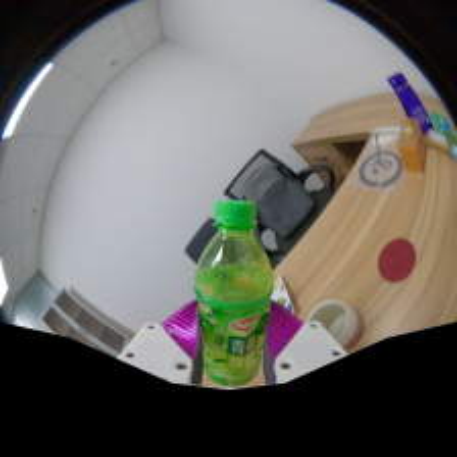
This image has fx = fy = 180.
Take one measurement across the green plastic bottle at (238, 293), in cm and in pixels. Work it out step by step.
Physical size ≈ 4.3 cm
Opposite edges: (196, 293), (270, 293)
Apparent size = 270 - 196 = 74 px
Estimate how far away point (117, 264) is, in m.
1.609
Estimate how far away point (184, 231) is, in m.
1.587
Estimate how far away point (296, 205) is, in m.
0.980
